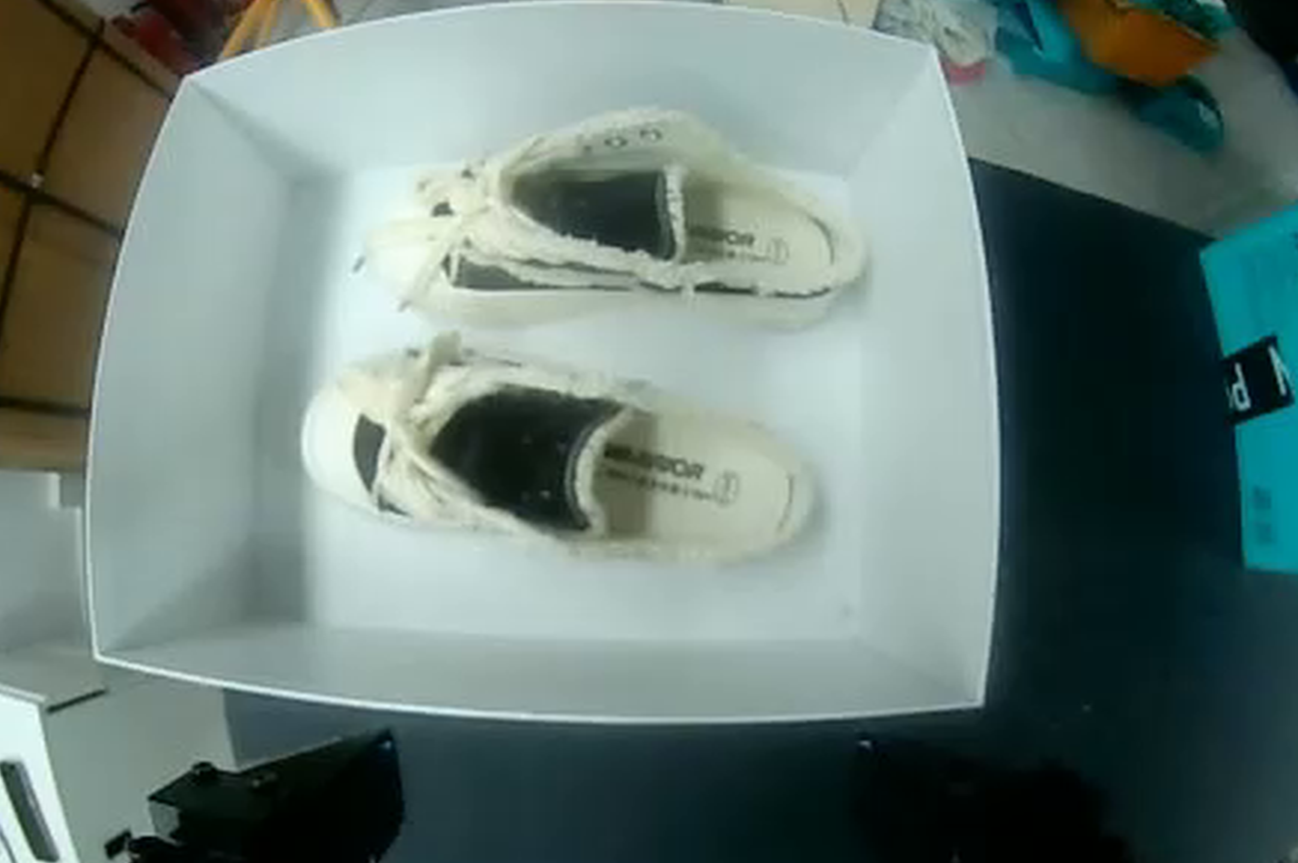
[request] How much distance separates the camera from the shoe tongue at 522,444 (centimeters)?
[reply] Around 27.8 cm.
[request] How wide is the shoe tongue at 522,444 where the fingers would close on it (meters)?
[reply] Around 0.056 m.
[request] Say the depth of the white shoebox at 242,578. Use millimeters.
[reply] Around 329 mm.
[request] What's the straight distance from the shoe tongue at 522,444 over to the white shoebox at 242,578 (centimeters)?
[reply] Around 20.3 cm.
